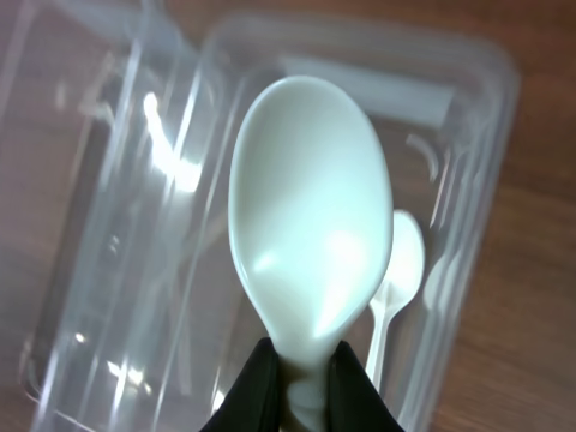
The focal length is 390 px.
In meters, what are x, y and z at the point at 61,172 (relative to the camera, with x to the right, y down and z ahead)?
(-0.185, -0.036, 0.324)

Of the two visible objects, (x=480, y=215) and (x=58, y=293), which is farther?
(x=58, y=293)

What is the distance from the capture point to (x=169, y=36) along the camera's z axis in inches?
11.80

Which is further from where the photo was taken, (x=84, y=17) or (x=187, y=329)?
(x=84, y=17)

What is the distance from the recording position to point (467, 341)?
231mm

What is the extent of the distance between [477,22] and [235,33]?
0.164 meters

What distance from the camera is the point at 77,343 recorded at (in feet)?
1.028

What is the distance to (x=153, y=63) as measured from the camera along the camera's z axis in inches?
11.93

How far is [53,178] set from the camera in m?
0.327

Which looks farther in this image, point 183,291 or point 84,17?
point 84,17

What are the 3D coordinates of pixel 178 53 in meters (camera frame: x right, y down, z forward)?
(-0.083, -0.123, 0.297)

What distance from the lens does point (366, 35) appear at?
0.256 m

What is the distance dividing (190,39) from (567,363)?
0.329 metres

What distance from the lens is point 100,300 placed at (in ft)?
1.012

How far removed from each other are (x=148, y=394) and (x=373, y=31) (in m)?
0.304

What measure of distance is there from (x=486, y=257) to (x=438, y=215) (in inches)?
1.48

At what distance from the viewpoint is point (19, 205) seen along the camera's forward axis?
1.102ft
